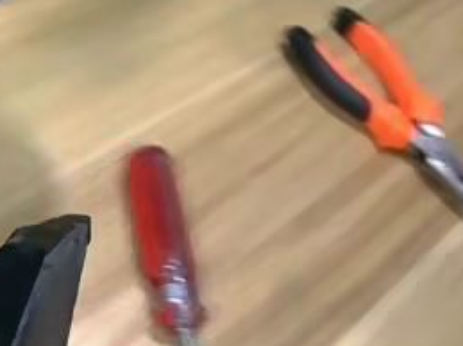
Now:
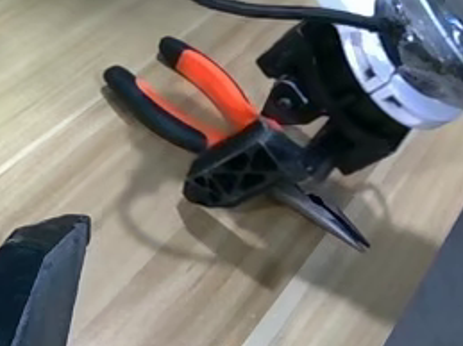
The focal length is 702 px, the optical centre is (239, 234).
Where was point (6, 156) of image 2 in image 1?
[191, 90]
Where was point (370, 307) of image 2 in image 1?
out of view
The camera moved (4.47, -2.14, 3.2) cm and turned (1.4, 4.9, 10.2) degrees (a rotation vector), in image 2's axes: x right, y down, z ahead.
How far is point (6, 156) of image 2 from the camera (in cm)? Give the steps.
In image 1: (191, 90)
Lens distortion: small
With the camera's turn undone = (191, 90) rotated by (-1.4, -4.9, -10.2) degrees = (107, 122)
Disparity in x = 107 − 6 = 101 px
Pixels from centre = 107 − 239 = -132 px
Depth = (focal length × move right − pixels from centre × move ahead) / disparity = (702 × 4.47 − (-132) × 3.2) / 101 = (3137.94 − (-422.4)) / 101 = 3560.34 / 101 = 35.3 cm
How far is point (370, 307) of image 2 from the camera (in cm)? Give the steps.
In image 1: out of view, so can't triangulate
Depth by eye ≈ 34.1 cm
